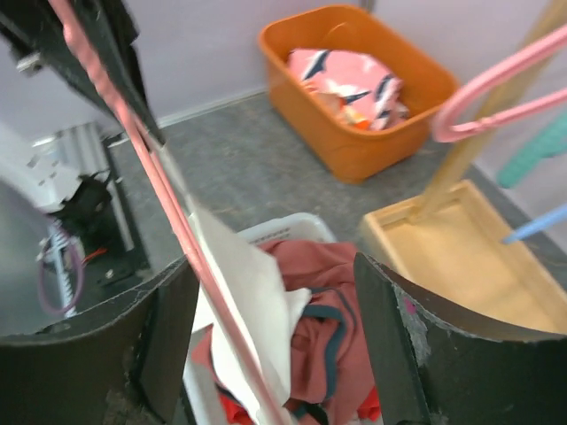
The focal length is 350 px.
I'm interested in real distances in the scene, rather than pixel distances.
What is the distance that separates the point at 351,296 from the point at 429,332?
0.397 meters

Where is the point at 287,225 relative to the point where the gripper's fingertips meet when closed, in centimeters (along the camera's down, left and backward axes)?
(-0.2, -1.1, -40.1)

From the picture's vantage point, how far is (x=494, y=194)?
724 millimetres

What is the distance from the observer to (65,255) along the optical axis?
0.618m

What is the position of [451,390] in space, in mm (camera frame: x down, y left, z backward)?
(35, -33, -68)

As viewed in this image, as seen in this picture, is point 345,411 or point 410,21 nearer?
point 345,411

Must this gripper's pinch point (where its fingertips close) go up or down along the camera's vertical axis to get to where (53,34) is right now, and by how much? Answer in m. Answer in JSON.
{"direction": "up", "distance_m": 0.114}

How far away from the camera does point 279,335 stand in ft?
1.257

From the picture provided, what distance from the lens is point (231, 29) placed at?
2.544 feet

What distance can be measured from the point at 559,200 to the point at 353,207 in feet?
1.256

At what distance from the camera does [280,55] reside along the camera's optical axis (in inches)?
31.25

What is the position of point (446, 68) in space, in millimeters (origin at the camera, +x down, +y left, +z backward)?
(-321, -365, -760)

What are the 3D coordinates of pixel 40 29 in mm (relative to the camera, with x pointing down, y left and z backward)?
(-94, 123, -175)

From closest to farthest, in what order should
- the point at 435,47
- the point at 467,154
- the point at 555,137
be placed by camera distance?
1. the point at 555,137
2. the point at 467,154
3. the point at 435,47

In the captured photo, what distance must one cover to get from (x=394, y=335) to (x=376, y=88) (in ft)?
2.363

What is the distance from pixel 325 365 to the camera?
382 mm

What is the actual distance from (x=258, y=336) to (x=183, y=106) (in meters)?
0.652

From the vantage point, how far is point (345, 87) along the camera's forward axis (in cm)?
74.2

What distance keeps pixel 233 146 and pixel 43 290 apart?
44.9 centimetres

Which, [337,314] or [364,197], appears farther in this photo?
[364,197]

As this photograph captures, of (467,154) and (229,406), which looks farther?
(467,154)

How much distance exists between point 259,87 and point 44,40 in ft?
2.442

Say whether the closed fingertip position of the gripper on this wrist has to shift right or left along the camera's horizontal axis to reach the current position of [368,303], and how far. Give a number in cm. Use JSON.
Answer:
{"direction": "right", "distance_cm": 3.4}

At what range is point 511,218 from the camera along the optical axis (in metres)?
0.694

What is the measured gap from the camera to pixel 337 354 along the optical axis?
405 millimetres

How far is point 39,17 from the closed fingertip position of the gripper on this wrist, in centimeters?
17.0

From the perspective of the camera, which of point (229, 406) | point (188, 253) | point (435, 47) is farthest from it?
point (435, 47)
